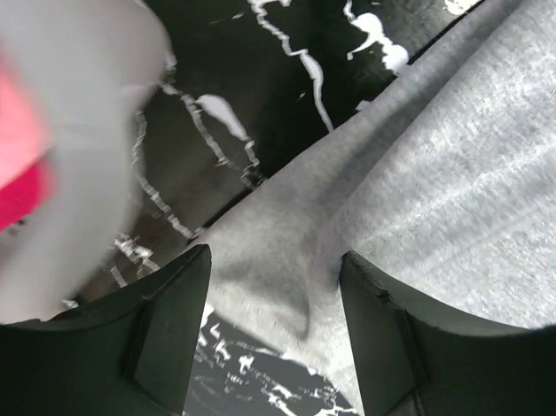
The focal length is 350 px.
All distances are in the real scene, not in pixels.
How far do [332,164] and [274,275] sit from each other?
0.069m

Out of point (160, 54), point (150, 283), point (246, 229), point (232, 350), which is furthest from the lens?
point (232, 350)

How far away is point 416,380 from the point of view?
0.069 metres

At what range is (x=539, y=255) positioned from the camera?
0.155 meters

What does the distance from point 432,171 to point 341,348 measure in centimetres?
11.7

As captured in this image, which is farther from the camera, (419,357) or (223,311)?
(223,311)

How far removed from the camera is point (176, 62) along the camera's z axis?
0.144 m

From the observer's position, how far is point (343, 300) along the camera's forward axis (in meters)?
0.143

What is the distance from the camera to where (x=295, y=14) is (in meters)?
0.126

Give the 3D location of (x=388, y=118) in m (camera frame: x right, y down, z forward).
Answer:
(0.044, -0.035, 0.136)

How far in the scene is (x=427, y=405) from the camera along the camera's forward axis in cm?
6.8

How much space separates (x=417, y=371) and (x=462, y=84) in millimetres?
99

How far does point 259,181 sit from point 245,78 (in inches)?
1.86

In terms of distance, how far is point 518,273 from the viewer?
16.2cm

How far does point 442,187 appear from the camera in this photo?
0.454 feet

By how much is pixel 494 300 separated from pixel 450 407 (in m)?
0.136

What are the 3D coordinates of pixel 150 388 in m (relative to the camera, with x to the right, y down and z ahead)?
(-0.031, 0.044, 0.083)

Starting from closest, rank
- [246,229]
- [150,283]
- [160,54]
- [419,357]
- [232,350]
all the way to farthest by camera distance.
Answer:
[419,357] → [150,283] → [160,54] → [246,229] → [232,350]

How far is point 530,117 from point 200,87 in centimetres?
12.7

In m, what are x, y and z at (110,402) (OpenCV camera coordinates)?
(-0.034, 0.039, 0.068)

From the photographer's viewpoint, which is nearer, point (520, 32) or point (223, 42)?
point (520, 32)

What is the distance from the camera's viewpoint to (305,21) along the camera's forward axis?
12.7 cm

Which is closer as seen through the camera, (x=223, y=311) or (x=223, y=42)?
(x=223, y=42)
